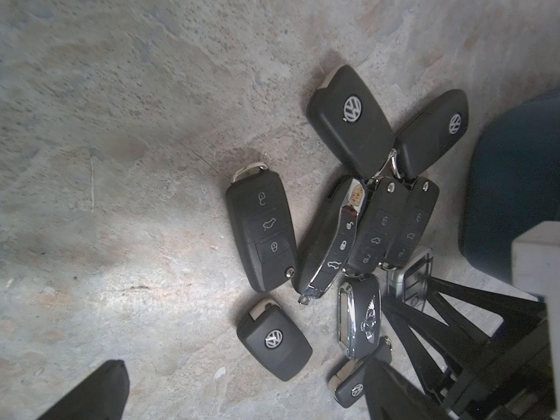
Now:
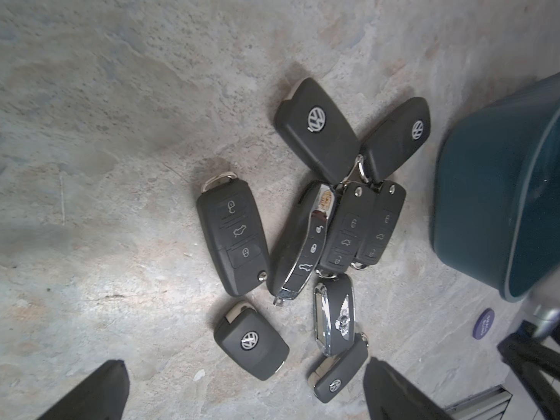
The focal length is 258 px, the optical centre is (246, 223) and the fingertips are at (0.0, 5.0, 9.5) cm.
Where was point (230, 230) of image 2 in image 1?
[259, 223]
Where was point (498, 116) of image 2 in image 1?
[542, 111]
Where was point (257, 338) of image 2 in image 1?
[281, 337]
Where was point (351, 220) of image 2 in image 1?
[381, 217]
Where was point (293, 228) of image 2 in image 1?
[322, 223]
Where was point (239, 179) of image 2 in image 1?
[269, 170]
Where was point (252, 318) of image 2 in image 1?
[277, 316]
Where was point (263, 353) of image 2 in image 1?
[287, 352]
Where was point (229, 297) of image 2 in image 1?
[254, 293]
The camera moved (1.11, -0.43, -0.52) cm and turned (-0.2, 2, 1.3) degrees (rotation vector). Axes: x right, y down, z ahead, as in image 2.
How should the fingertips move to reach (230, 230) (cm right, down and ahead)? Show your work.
Match in image 1: (259, 223)
Lens distortion: small
With the camera's turn undone = (259, 223) rotated by (0.2, -2, -1.3) degrees = (250, 222)
Shift in x = 250 - 230 = 20 px
Pixels from centre = 250 - 246 = 4 px
Depth = (focal length · move right - pixels from centre · move ahead) / shift = (258 · 1.11 - 4 · (-0.52)) / 20 = (286.38 - (-2.08)) / 20 = 288.46 / 20 = 14.4 cm
Right of the camera = (x - centre x) · depth / focal length = (230 - 246) · 14.4 / 258 = -0.9 cm
Down from the camera = (y - centre y) · depth / focal length = (230 - 223) · 14.4 / 258 = 0.4 cm
From the fingertips = (right, down, depth) - fingertips = (-0.9, 0.4, 14.4) - (0.0, 5.0, 9.5) = (-0.9, -4.6, 4.9) cm
Between the fingers? no
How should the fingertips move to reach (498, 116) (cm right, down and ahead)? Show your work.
Match in image 1: (542, 111)
Lens distortion: small
With the camera's turn undone = (542, 111) rotated by (0.2, -2, -1.3) degrees = (520, 108)
Shift in x = 520 - 498 = 22 px
Pixels from centre = 520 - 246 = 274 px
Depth = (focal length · move right - pixels from centre · move ahead) / shift = (258 · 1.11 - 274 · (-0.52)) / 22 = (286.38 - (-142.48)) / 22 = 428.86 / 22 = 19.5 cm
Right of the camera ≈ 19.1 cm
Down from the camera ≈ -7.6 cm
From the fingertips = (right, down, depth) - fingertips = (19.1, -7.6, 19.5) - (0.0, 5.0, 9.5) = (19.1, -12.6, 10.0) cm
Between the fingers? no
